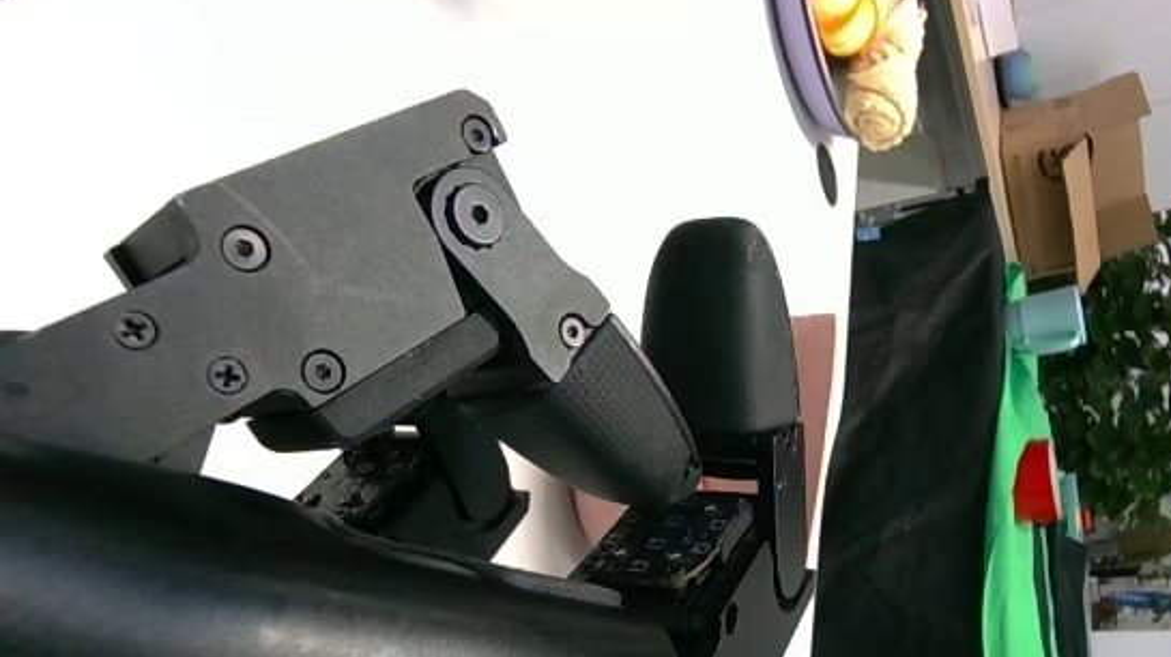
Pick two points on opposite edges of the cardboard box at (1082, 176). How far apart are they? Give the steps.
Real span ~ 36.7 cm
Edges: (1070, 96), (1097, 272)
Span in pixels = sqrt((1097 - 1070)**2 + (272 - 96)**2) = 178 px
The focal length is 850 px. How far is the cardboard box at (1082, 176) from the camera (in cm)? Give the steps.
Distance = focal length * real span / span in pixels = 850 * 36.7 / 178 = 175.3 cm
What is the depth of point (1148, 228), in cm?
188.9
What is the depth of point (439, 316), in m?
0.085
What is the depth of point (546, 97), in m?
0.351
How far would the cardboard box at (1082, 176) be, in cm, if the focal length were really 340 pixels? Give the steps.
Distance = focal length * real span / span in pixels = 340 * 36.7 / 178 = 70.1 cm
